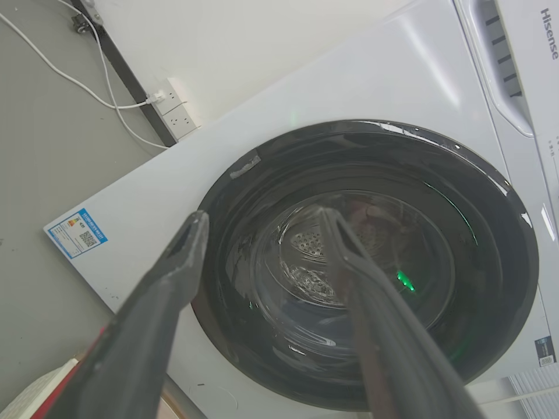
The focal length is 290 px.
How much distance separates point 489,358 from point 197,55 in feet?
3.633

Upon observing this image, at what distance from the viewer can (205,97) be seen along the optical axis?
1.020 meters

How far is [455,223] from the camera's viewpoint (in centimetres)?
39.0

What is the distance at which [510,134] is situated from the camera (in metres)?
0.361

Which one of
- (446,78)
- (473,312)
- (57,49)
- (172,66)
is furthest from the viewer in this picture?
(172,66)

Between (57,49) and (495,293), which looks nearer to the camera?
(495,293)

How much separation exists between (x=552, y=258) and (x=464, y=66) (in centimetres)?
32.8

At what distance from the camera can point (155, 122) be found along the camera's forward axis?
3.513ft

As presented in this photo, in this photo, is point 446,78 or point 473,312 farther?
point 473,312

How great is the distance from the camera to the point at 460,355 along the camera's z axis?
0.450 metres

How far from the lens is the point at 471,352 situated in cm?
44.3

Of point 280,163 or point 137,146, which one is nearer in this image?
point 280,163

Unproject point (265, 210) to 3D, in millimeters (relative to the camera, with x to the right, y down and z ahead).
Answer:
(-20, 2, 418)

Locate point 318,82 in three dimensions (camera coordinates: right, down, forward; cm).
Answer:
(4.7, -15.7, 34.9)

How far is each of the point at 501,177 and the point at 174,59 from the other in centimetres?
103.2

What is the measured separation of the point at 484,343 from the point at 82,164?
0.919m

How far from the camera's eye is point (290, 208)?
1.408ft

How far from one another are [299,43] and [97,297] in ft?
3.006

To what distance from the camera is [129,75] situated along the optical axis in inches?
40.46

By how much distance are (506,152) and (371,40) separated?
229 millimetres

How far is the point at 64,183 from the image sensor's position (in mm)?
645

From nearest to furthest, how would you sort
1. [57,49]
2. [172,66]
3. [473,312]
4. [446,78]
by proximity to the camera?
[446,78]
[473,312]
[57,49]
[172,66]

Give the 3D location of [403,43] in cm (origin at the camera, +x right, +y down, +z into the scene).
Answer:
(14.2, -19.1, 32.3)
